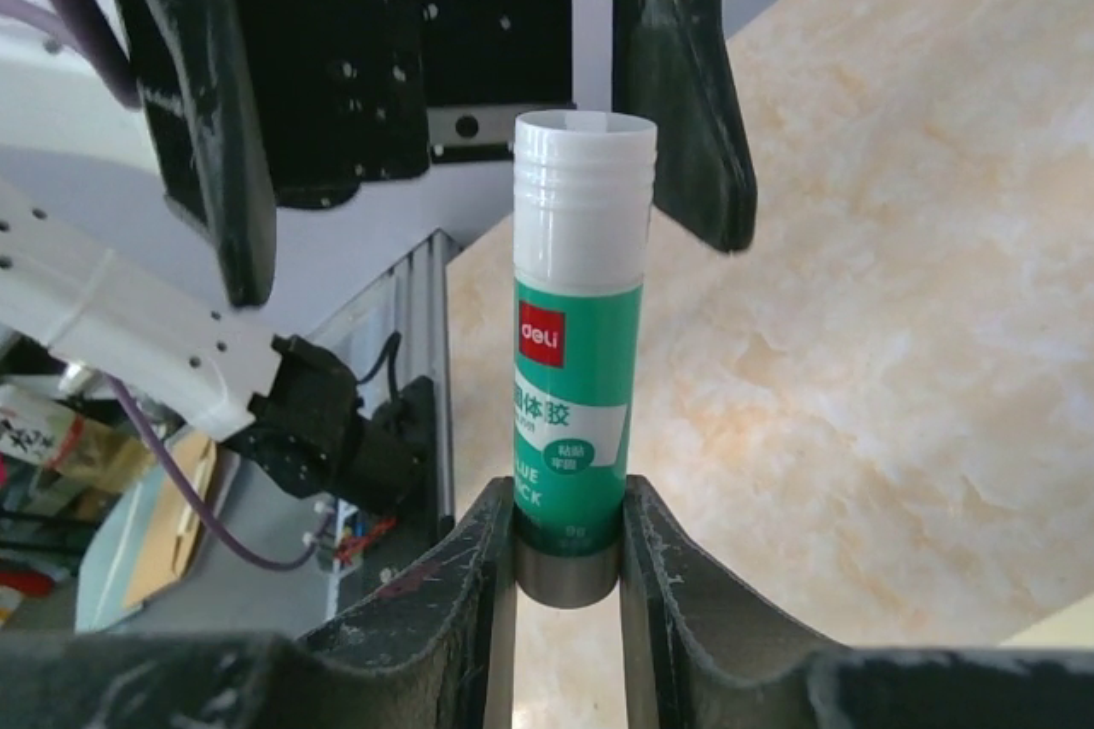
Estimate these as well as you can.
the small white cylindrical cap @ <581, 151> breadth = 2cm
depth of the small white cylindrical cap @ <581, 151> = 9cm
